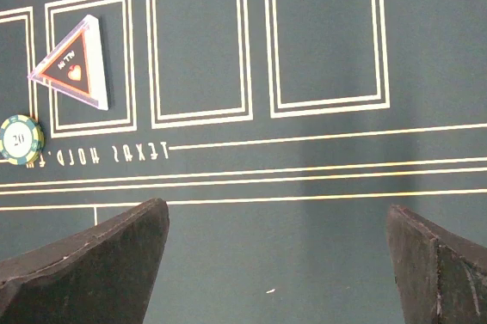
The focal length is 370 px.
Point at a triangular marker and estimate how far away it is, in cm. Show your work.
Position in the image: (69, 71)
Edge pixels: (67, 94), (98, 24)
Size in pixels = sqrt((98 - 67)^2 + (94 - 24)^2) = 77 px
Physical size: about 5.8 cm
Distance from the camera = focal length * physical size / size in pixels = 370 * 5.8 / 77 = 27.9 cm
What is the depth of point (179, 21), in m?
0.267
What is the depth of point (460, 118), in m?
0.225
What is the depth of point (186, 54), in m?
0.266
